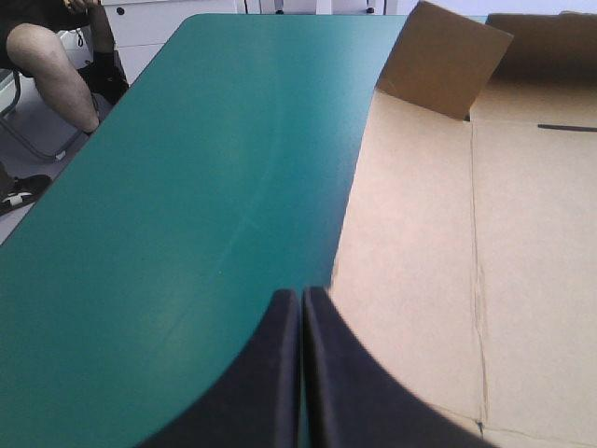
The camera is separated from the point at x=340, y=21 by 60 cm.
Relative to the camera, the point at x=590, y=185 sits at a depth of 37 cm.
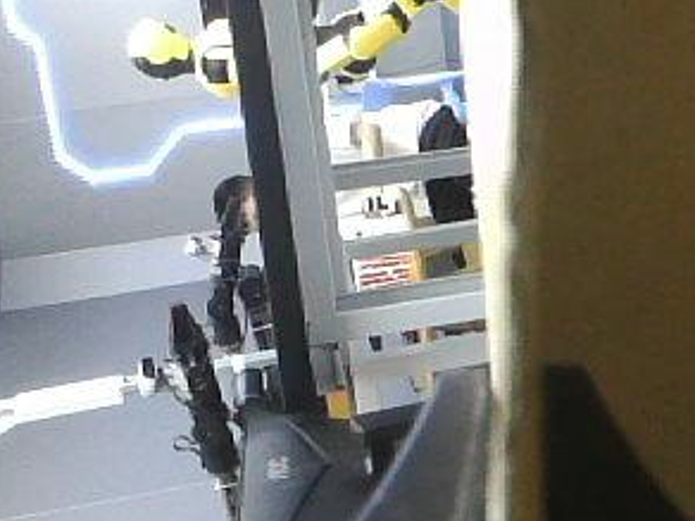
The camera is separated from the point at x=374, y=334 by 200 cm.
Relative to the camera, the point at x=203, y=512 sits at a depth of 433 cm.
